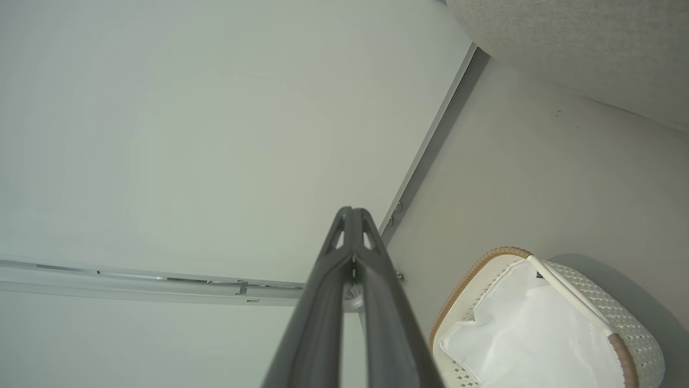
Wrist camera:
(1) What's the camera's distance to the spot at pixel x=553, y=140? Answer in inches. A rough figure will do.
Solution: Looks like 19 in.
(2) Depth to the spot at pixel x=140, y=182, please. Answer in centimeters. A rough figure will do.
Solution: Approximately 67 cm.
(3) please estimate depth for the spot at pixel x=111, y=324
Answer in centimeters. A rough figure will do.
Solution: It's roughly 65 cm from the lens.
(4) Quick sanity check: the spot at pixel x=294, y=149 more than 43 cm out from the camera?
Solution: Yes.
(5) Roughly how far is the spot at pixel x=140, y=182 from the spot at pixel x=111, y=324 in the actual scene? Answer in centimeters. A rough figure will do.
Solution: Somewhere around 37 cm.
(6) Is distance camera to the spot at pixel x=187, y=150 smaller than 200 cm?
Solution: Yes.
